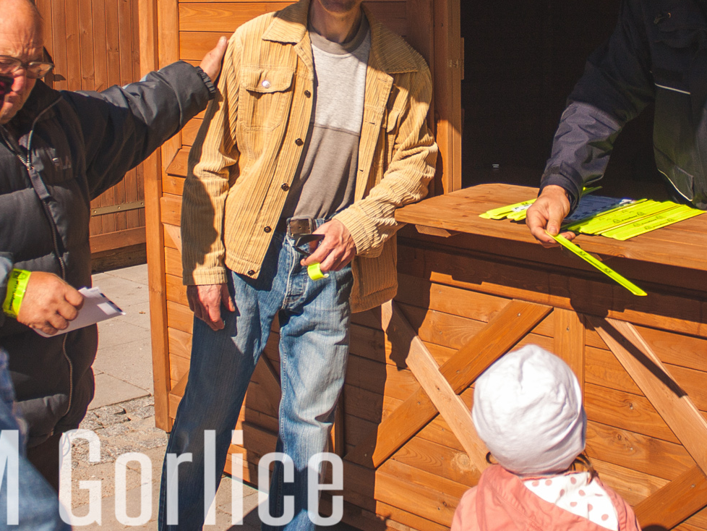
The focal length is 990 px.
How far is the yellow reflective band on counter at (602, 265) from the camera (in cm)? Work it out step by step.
Edges: (554, 235), (644, 296)
Physical size ≈ 31.0 cm
Size in the image = √((644 - 554)² + (296 - 235)²) = 109 px
Distance from the camera = focal length × physical size / size in the image = 990 × 31.0 / 109 = 281.6 cm
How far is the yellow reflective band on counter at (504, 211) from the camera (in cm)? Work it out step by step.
Edges: (479, 215), (535, 200)
Physical size ≈ 19.3 cm
Size in the image = √((535 - 479)² + (215 - 200)²) = 58 px
Distance from the camera = focal length × physical size / size in the image = 990 × 19.3 / 58 = 329.4 cm
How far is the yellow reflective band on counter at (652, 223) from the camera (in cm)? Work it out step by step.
Edges: (600, 233), (703, 210)
Physical size ≈ 32.9 cm
Size in the image = √((703 - 600)² + (233 - 210)²) = 106 px
Distance from the camera = focal length × physical size / size in the image = 990 × 32.9 / 106 = 307.3 cm
